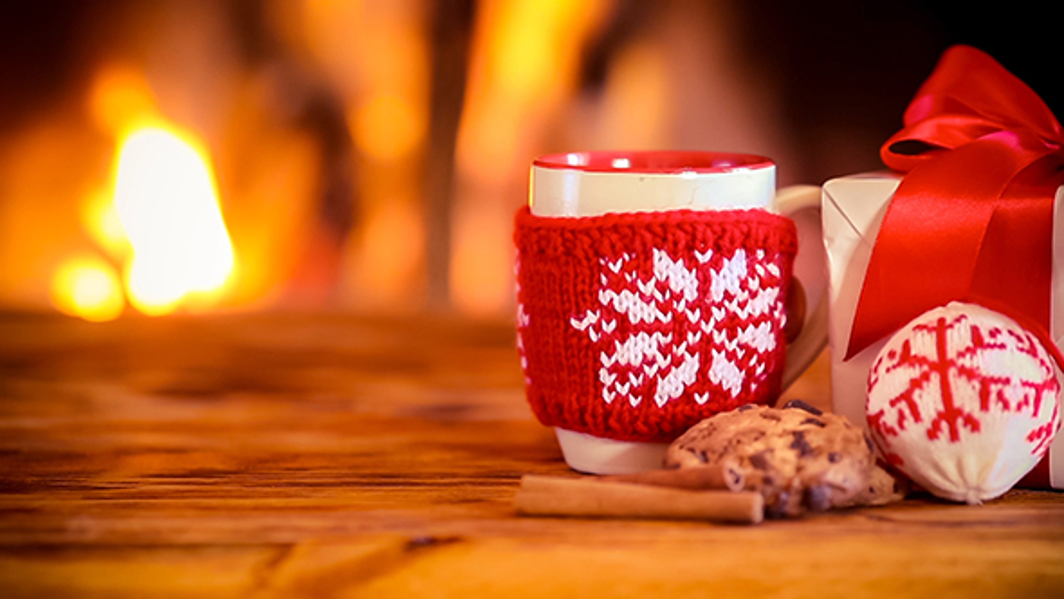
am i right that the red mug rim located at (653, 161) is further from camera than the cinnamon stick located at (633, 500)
Yep.
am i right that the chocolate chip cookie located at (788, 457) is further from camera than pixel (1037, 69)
Nope.
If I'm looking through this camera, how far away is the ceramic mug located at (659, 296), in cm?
48.5 centimetres.
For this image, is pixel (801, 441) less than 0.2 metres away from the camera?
Nope.
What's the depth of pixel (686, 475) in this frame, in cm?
46.3 centimetres.
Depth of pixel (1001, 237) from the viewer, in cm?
48.7 centimetres.
